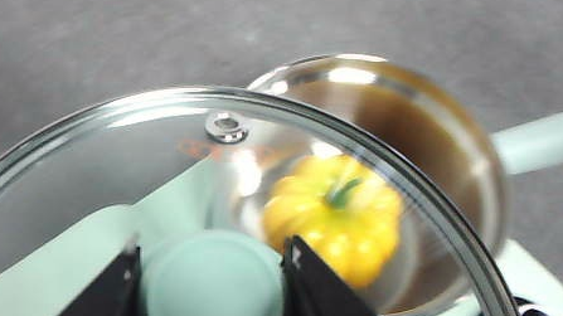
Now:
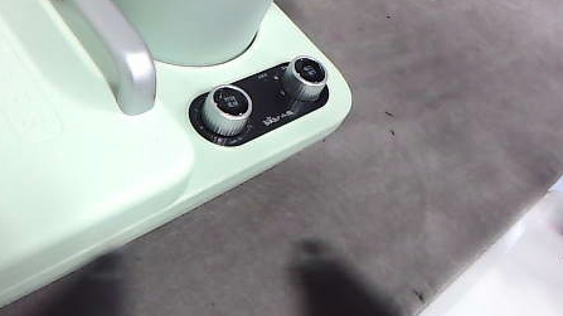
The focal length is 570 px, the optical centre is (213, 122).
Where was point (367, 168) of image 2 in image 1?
out of view
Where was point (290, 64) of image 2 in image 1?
out of view
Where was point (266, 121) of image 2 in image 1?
out of view
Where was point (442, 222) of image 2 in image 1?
out of view
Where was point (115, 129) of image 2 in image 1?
out of view
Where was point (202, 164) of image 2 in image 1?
out of view
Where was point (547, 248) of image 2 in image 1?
out of view
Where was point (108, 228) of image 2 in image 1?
out of view
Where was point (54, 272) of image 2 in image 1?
out of view
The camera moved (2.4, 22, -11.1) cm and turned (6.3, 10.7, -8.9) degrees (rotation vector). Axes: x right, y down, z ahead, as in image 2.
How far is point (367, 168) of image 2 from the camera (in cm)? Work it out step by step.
Same point in image 1: out of view, so can't triangulate
Depth ≈ 51.1 cm
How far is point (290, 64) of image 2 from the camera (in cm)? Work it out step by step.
Same point in image 1: out of view, so can't triangulate
Depth ≈ 45.4 cm
